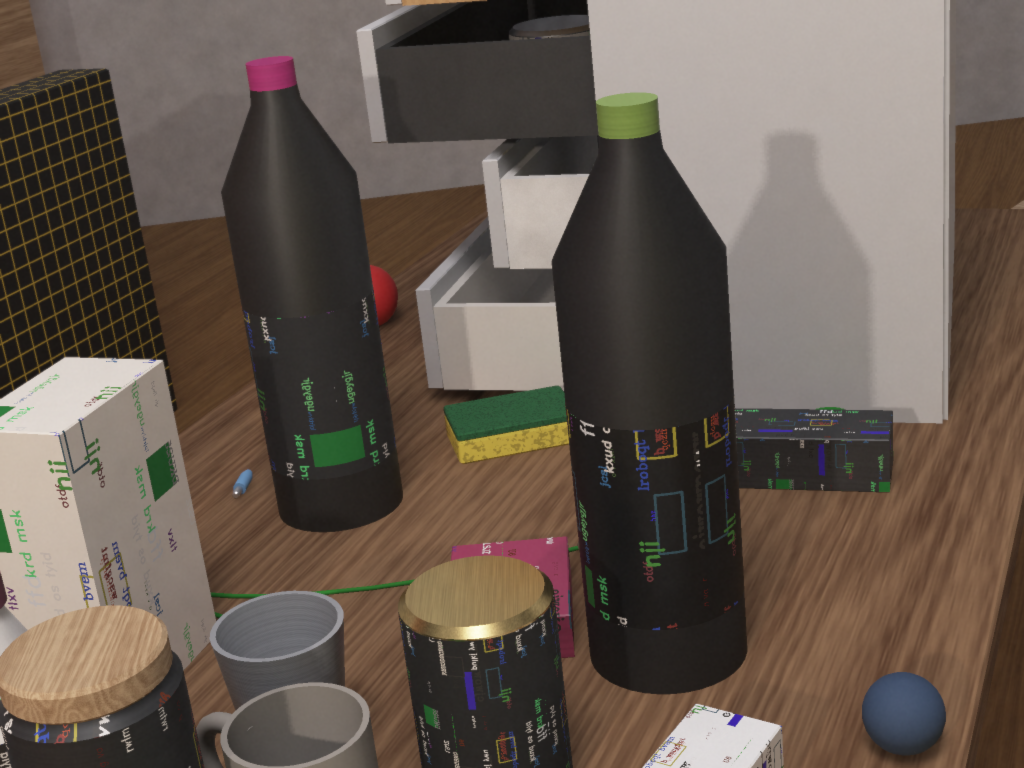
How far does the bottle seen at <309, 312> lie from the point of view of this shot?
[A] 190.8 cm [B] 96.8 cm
B
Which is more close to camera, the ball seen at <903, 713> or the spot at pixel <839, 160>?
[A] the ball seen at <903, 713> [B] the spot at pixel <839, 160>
A
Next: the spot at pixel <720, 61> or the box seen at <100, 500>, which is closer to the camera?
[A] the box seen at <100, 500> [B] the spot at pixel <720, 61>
A
